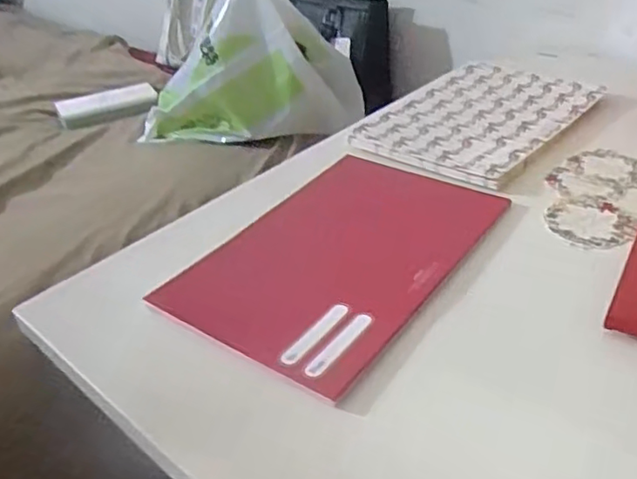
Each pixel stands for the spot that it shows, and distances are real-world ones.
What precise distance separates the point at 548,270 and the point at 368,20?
65.6 centimetres

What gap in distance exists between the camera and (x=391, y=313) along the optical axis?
43.1cm

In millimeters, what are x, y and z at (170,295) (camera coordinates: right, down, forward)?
(-109, 41, 468)

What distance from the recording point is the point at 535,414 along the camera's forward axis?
0.366 meters

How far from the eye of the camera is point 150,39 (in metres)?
1.563

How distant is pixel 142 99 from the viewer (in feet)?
3.522

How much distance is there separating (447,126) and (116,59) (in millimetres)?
940

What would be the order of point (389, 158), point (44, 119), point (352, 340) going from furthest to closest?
point (44, 119) > point (389, 158) > point (352, 340)

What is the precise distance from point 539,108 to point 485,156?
0.448ft

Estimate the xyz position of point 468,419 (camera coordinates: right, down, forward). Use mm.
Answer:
(89, 107, 370)

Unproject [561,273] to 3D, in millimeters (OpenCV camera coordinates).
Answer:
(177, 25, 448)

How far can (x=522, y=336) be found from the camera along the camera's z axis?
16.01 inches

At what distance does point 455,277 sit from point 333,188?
0.164 m

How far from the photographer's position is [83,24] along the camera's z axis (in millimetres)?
1534

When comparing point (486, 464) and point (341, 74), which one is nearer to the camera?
point (486, 464)

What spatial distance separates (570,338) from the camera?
400mm

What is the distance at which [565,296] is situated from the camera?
42.9 cm

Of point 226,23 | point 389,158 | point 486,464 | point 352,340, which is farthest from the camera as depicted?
point 226,23

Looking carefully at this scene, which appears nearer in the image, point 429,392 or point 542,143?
point 429,392

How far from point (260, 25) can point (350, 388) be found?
601 mm

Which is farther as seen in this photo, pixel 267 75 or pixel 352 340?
pixel 267 75

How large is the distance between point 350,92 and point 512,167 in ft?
1.343

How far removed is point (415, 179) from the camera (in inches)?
22.44
